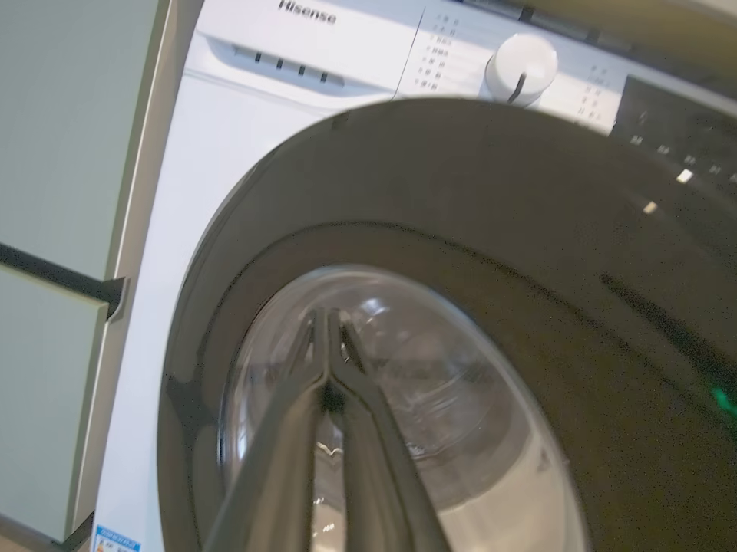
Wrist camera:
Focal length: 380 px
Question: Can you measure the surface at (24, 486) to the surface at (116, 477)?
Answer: It comes to 0.149 meters.

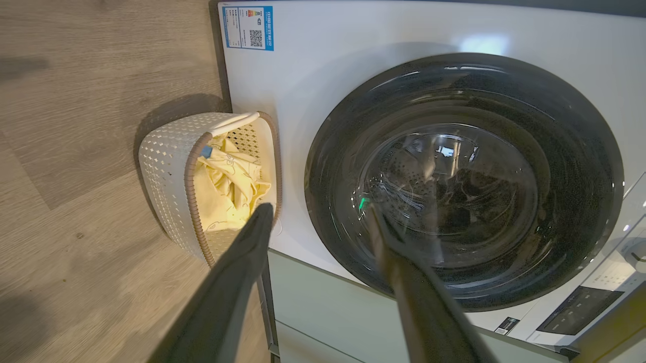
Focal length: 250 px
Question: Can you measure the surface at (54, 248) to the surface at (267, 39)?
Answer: It comes to 0.448 meters.

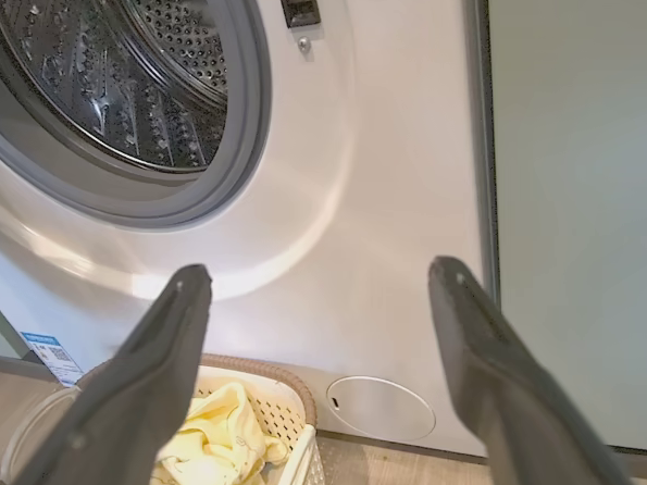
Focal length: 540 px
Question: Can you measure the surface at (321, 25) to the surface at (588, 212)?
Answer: It comes to 0.195 meters.

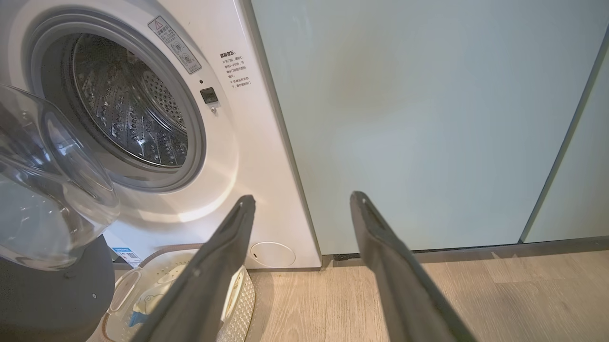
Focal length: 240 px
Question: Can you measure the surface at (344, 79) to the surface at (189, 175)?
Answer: It comes to 0.339 meters.

